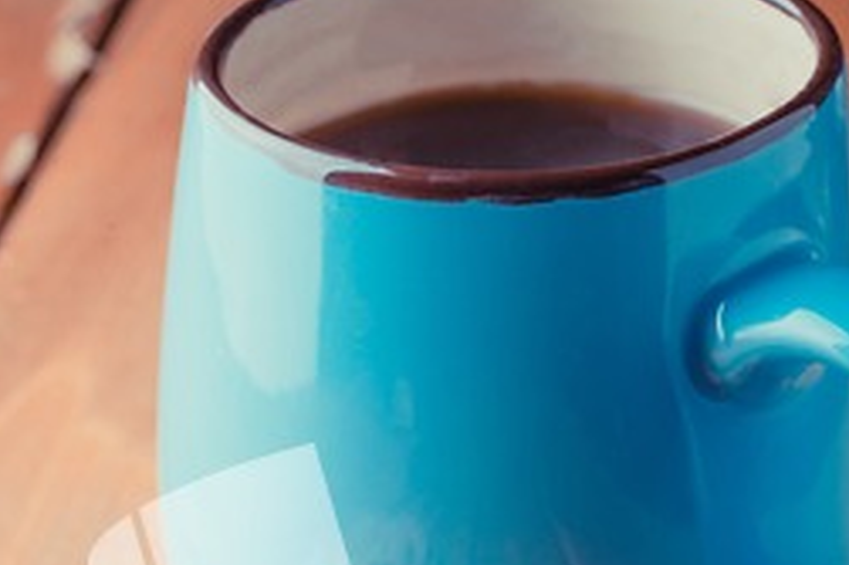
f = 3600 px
From this vantage point, how far off is the mug rim? (in centimetres) Answer in a sentence. -> I'd say 44.6 centimetres.
In this picture, how far from the camera is the blue ceramic mug? (in centimetres) Tell me briefly. -> Roughly 45.5 centimetres.
Along the viewing direction, how far away is the spot at pixel 312,302? (in centimetres) Tell me briefly. -> 46.0 centimetres.
What's the distance between the mug rim at 532,174 and the blue ceramic mug at 580,356? (in centimetres) Answer in a sentence. -> They're about 2.4 centimetres apart.
Under 80 centimetres from the camera, the spot at pixel 326,350? Yes or no? -> Yes
Is distance camera to the spot at pixel 373,444 smaller than 88 centimetres? Yes or no? -> Yes
